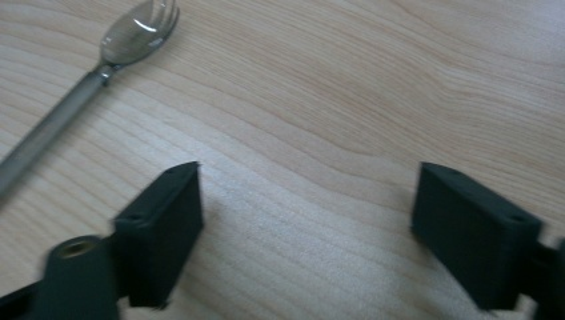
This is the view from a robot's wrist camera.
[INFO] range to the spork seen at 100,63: 132 millimeters
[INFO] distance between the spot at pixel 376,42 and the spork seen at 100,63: 131 millimeters
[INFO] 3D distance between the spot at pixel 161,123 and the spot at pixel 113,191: 33 millimeters
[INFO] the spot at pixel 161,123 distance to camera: 124 millimeters
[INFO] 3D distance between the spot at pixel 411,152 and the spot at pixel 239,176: 69 millimeters
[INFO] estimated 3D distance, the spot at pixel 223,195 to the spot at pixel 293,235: 30 millimeters
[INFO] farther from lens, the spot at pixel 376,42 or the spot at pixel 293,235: the spot at pixel 376,42
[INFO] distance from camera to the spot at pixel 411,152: 116 millimeters
